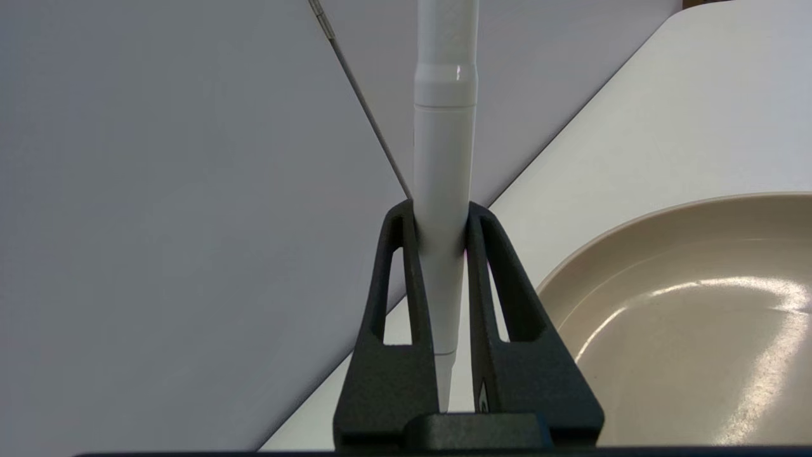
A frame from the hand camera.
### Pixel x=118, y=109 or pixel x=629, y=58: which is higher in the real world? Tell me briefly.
Pixel x=118, y=109 is higher.

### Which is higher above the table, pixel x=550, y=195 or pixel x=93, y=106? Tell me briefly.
Pixel x=93, y=106 is higher.

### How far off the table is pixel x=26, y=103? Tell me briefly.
It's 20.9 centimetres up.

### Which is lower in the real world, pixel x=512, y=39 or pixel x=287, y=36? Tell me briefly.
It's pixel x=512, y=39.

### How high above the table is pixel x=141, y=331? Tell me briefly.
It's 10.8 centimetres up.

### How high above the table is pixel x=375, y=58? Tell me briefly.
Its height is 14.6 centimetres.

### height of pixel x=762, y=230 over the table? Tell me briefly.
Its height is 2.1 centimetres.

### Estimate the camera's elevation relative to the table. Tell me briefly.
The camera is at 20.3 centimetres.

